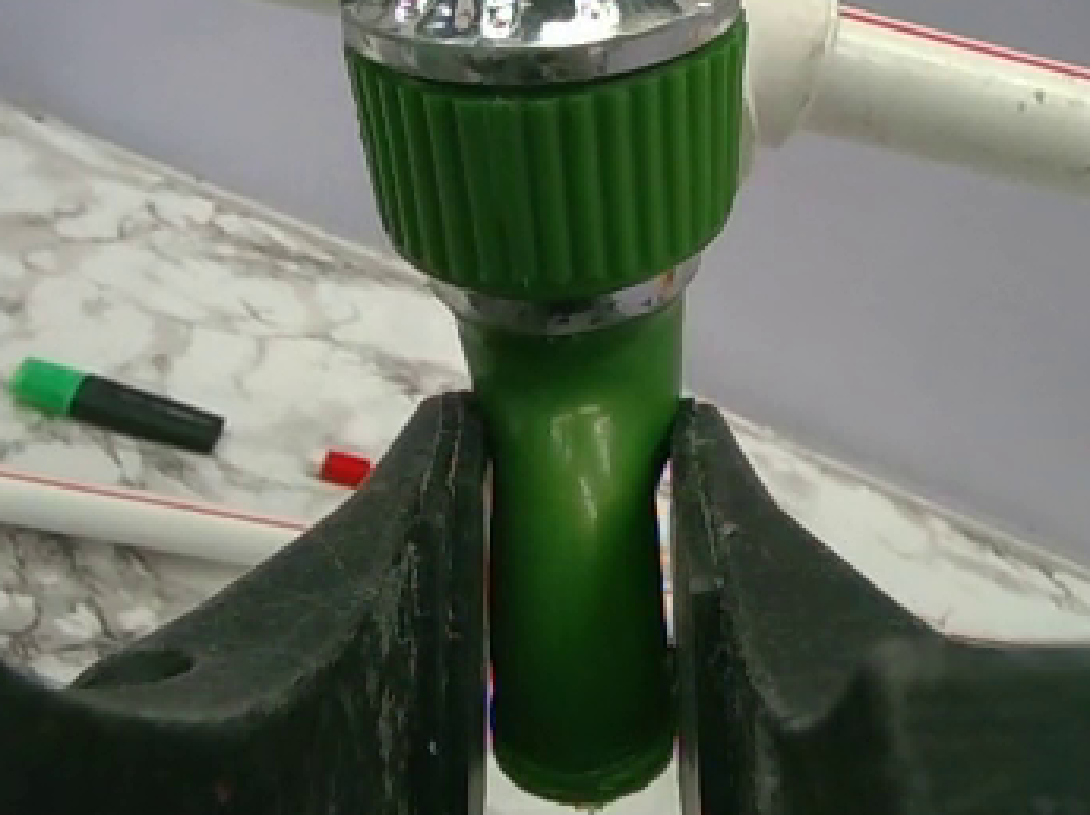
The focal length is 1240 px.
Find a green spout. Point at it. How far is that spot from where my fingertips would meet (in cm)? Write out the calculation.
Where the fingertips would meet: pixel (583, 433), depth ≈ 14.9 cm
Green spout: pixel (576, 405), depth ≈ 12.2 cm
Forward = object depth - fingertip depth = 12.2 - 14.9 = -2.7 cm
Right of the fingertips ≈ 0.0 cm
Down from the fingertips ≈ -0.6 cm
Total distance = √(forward² + right² + down²) = √((-2.7)² + 0.0² + (-0.6)²) = 2.8 cm
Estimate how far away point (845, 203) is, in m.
0.696
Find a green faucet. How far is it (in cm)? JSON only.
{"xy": [541, 39], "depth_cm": 9.8}
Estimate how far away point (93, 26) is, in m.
0.821
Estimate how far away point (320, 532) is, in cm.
10.2
